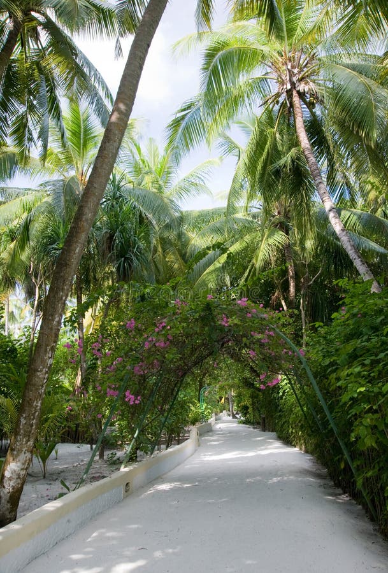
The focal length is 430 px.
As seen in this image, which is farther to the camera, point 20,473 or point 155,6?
point 155,6

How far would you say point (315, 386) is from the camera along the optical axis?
4.52 meters

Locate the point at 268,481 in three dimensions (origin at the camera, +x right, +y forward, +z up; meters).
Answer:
(1.07, 6.17, -2.82)

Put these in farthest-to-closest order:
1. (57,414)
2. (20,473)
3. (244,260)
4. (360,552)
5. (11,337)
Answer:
1. (244,260)
2. (11,337)
3. (57,414)
4. (20,473)
5. (360,552)

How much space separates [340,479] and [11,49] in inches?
317

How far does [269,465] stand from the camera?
24.8 feet

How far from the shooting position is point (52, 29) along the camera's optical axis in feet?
25.2

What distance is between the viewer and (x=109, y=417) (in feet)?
15.9

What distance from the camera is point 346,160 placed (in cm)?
948

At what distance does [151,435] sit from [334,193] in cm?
738

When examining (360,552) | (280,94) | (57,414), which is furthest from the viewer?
(280,94)

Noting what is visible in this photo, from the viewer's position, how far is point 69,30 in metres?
7.48

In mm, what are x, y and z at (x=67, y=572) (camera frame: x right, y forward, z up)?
(-868, 2945, -1971)

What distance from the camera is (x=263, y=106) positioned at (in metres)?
10.7

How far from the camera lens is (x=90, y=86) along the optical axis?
27.7ft

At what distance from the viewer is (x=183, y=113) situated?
9.62 metres

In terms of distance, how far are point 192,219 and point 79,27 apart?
11.2 metres

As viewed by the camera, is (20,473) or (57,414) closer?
(20,473)

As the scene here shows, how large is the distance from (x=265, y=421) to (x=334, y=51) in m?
12.3

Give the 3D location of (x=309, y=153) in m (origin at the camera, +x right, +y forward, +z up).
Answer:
(2.30, 8.52, 2.65)

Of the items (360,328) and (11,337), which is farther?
(11,337)

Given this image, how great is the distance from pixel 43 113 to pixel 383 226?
355 inches

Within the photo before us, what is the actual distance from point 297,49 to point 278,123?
176cm
